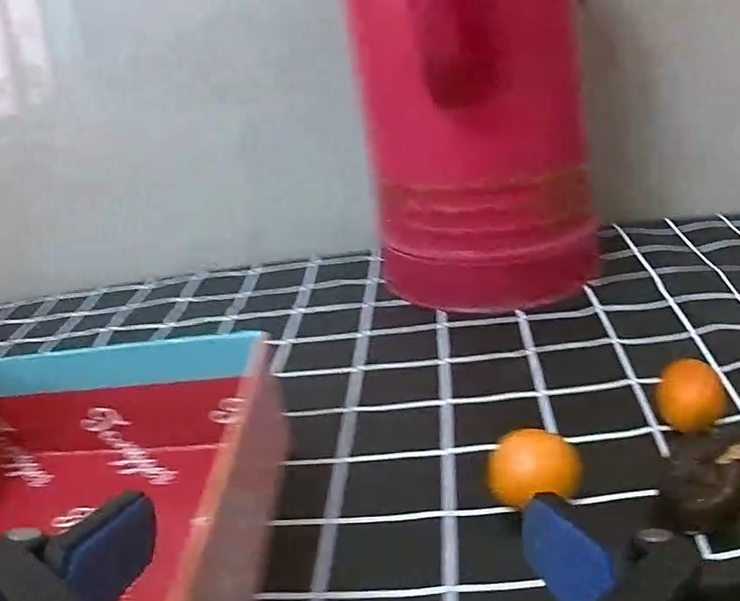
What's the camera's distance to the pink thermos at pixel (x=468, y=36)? 31 cm
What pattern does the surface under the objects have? It is black with a grid of white lines.
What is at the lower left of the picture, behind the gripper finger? It is an open box with a red inside and white lettering.
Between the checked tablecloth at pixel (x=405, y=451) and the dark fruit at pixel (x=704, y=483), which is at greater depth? the checked tablecloth
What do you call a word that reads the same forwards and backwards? A palindrome
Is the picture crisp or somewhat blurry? The picture is somewhat blurry and soft.
